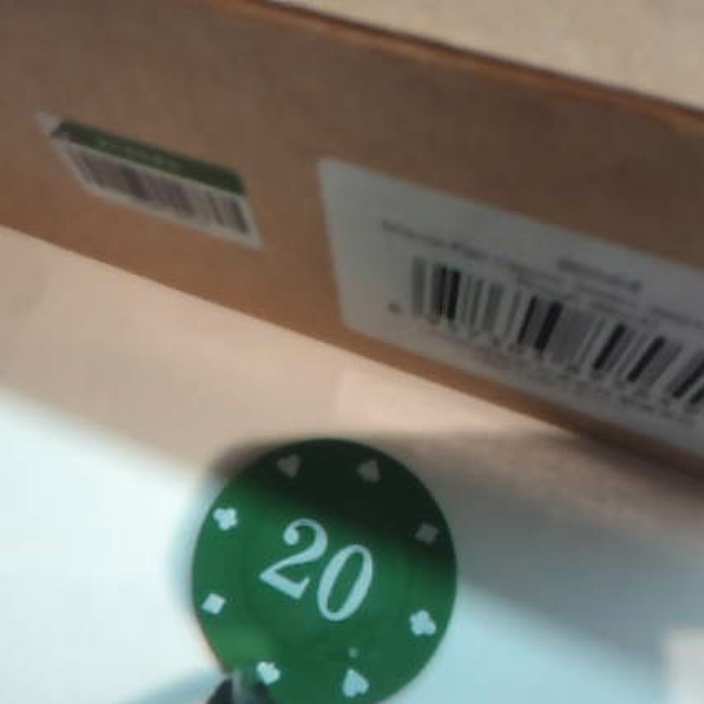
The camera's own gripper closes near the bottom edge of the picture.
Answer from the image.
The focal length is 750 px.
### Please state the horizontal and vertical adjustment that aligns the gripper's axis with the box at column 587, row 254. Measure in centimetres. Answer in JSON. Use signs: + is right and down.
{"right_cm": 3.5, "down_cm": -5.6}

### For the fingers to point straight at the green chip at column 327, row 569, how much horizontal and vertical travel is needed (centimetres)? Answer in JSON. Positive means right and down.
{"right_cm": 1.1, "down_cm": -0.2}

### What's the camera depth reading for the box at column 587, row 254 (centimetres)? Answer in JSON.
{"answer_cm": 7.0}

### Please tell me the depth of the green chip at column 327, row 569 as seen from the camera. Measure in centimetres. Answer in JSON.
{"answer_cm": 11.0}

